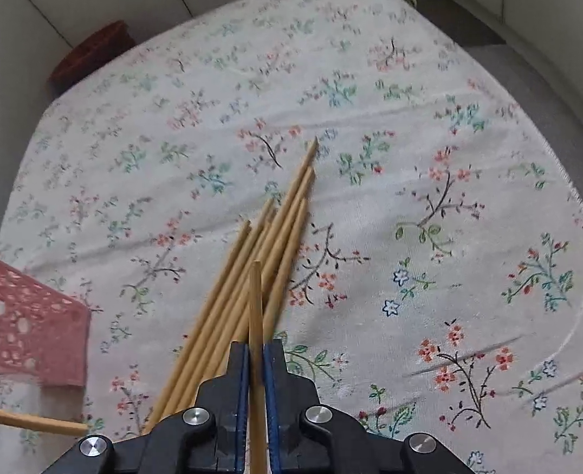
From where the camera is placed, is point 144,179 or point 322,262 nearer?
point 322,262

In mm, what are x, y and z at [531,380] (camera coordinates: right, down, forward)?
(124, 68, 124)

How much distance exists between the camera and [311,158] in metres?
0.228

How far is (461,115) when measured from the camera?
0.690 ft

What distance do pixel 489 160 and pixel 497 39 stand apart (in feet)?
2.811

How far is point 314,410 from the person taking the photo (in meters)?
0.080

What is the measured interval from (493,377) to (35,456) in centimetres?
33.3

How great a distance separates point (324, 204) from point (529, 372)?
15.5 cm

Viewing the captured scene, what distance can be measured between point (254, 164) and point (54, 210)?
9.32 inches

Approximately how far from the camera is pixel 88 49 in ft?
2.463

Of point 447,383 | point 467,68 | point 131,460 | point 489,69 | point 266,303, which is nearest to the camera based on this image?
point 131,460

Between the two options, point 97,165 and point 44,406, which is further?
point 97,165

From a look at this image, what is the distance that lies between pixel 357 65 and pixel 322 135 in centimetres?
9.0

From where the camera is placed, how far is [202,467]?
0.060m

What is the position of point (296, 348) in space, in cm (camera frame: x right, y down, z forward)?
(0.3, 5.9, 16.9)

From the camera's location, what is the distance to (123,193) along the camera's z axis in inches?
10.62

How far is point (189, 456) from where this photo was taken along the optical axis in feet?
0.206

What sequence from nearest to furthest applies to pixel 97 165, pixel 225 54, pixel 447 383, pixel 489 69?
pixel 447 383 → pixel 97 165 → pixel 225 54 → pixel 489 69

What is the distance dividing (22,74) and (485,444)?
41.15 inches

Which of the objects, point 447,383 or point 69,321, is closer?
point 447,383

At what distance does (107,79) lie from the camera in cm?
39.9

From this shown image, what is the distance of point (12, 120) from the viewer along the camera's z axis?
540mm

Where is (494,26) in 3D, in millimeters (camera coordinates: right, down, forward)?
(604, -617, 691)
